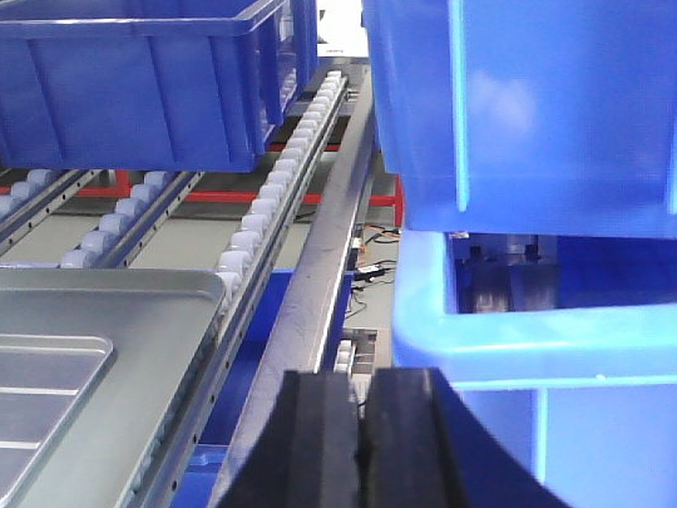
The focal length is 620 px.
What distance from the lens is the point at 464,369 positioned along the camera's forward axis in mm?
189

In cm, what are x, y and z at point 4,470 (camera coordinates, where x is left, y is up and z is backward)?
(17.9, -11.6, -34.1)

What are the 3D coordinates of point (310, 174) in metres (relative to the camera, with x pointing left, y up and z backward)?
(0.038, 0.106, -0.833)

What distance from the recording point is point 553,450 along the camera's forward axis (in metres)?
0.211

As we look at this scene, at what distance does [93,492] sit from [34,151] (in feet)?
1.705

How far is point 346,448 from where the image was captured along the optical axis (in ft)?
0.291

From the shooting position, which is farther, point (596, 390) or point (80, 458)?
point (80, 458)

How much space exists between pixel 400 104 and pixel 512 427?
129mm

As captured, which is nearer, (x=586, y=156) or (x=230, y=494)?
(x=230, y=494)

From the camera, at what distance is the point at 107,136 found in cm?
70.2

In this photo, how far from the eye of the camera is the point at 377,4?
22.7 centimetres

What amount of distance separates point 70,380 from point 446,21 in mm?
328

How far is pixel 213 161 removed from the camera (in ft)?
2.312

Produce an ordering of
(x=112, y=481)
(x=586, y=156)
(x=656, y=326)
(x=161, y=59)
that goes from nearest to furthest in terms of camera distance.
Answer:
(x=656, y=326)
(x=586, y=156)
(x=112, y=481)
(x=161, y=59)

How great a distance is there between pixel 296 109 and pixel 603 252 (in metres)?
0.620

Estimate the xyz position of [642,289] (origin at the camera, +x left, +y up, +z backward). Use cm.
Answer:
(-21.9, -2.5, -44.5)

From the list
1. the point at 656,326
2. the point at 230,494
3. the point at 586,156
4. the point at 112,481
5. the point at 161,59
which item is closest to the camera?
the point at 230,494

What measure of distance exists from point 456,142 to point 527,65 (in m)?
0.038

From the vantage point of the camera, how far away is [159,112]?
68.1 centimetres

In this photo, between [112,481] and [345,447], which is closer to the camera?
[345,447]

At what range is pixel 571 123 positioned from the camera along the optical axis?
0.236 metres

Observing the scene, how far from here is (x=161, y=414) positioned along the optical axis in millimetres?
375

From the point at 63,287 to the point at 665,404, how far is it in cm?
44.9
